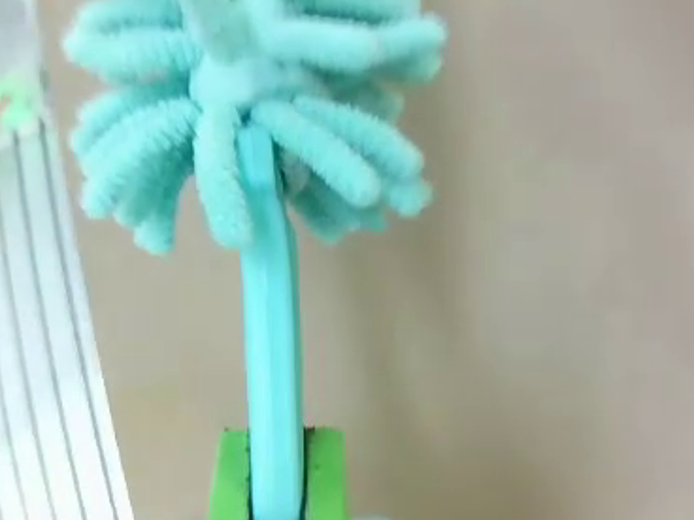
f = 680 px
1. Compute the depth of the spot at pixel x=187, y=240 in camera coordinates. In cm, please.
33.7 centimeters
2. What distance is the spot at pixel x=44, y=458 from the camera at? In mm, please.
485 millimeters
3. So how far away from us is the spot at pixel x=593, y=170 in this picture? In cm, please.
29.6 centimeters
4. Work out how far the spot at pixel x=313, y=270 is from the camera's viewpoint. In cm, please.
32.0 centimeters
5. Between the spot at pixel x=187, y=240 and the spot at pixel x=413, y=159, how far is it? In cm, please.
23.5 centimeters
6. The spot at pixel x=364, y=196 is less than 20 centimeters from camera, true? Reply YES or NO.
YES
